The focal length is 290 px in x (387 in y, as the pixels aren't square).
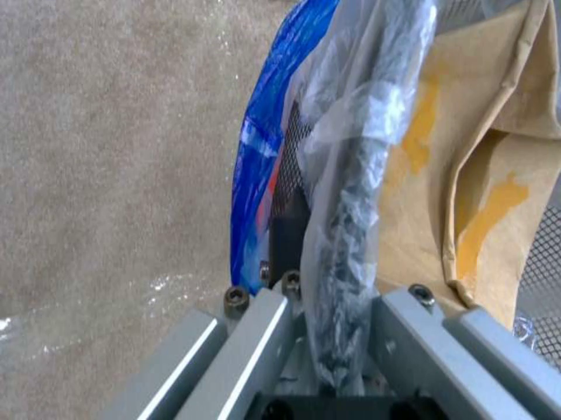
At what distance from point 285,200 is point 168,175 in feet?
1.042

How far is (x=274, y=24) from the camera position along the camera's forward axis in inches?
20.27

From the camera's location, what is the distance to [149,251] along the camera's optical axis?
40.2cm

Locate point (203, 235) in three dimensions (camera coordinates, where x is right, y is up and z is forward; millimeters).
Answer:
(-115, -29, 433)

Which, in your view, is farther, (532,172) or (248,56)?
(248,56)

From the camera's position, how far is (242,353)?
75mm

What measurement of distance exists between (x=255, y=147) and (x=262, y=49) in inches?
14.81

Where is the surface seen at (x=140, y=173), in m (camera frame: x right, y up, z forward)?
(-0.198, 0.039, 0.406)

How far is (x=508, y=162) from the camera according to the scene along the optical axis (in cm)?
20.0

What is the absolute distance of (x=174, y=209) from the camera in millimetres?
420

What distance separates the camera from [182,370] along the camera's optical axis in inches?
2.93

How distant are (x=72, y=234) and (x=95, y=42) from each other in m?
0.204

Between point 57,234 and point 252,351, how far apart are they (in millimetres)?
397

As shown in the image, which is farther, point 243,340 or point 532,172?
point 532,172

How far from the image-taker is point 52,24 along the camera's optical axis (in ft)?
1.243

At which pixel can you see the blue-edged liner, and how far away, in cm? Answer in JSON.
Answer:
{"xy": [263, 145], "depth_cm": 16.9}

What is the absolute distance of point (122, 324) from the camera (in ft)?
1.251

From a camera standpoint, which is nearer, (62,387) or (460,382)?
(460,382)
